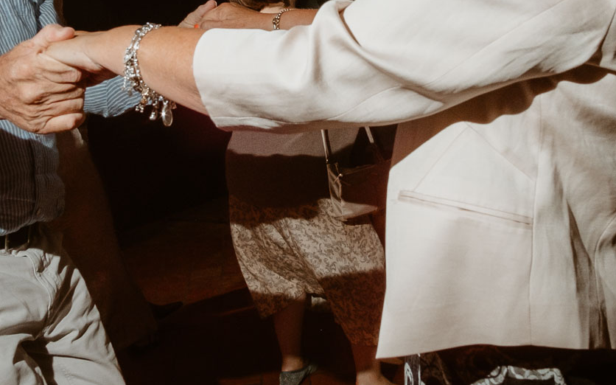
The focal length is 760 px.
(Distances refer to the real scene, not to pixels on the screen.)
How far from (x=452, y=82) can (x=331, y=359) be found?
280cm

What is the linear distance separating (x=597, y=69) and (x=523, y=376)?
1.44 feet

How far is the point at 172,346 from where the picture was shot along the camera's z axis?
3873mm

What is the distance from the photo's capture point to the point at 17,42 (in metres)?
1.79

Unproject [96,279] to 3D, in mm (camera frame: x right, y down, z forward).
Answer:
(-949, 379, 3416)

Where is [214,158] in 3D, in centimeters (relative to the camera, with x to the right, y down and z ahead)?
(-82, -31, 664)

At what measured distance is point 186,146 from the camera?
6.37 meters

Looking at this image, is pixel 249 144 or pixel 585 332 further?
pixel 249 144

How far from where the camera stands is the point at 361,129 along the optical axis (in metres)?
2.84

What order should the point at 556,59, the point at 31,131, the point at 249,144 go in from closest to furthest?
1. the point at 556,59
2. the point at 31,131
3. the point at 249,144

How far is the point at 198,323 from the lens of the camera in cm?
410

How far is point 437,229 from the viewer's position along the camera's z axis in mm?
997

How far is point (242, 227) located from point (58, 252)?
1.29m

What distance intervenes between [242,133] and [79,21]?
3149mm

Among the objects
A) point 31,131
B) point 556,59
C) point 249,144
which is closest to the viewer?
point 556,59

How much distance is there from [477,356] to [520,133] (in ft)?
1.14

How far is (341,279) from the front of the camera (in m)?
2.82

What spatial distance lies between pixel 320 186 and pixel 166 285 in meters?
2.24

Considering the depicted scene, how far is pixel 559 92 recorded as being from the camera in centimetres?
94

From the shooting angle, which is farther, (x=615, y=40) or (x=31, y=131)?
(x=31, y=131)

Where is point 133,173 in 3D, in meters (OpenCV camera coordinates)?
(-1.37, -0.16, 5.91)

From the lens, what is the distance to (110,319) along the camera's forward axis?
3601 mm
